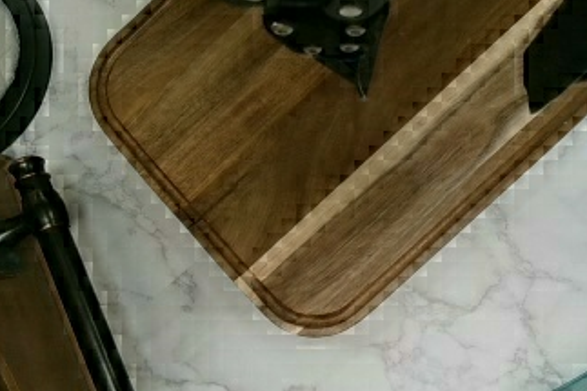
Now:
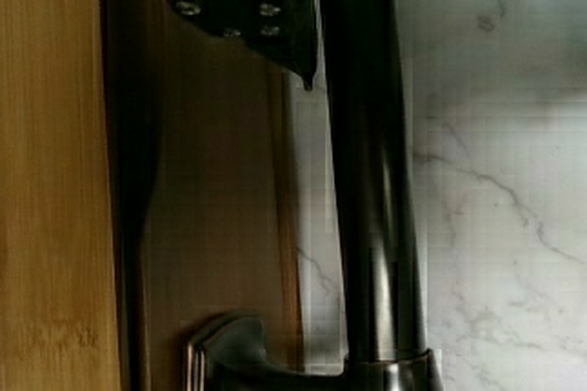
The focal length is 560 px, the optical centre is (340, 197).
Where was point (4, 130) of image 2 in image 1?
out of view
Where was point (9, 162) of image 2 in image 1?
out of view
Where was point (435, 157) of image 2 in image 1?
[184, 381]
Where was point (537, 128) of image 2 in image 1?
[226, 351]
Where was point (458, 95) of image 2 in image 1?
[185, 346]
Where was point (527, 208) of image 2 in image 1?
out of view
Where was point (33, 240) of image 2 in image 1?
out of view
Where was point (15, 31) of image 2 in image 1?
out of view
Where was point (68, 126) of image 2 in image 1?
out of view
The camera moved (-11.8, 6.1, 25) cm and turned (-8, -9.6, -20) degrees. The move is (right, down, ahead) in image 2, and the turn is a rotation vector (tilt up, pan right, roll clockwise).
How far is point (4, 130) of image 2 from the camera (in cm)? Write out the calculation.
In image 1: out of view, so can't triangulate
Depth: about 12.6 cm
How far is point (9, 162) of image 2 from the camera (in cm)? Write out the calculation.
In image 1: out of view, so can't triangulate
Depth: about 12.5 cm
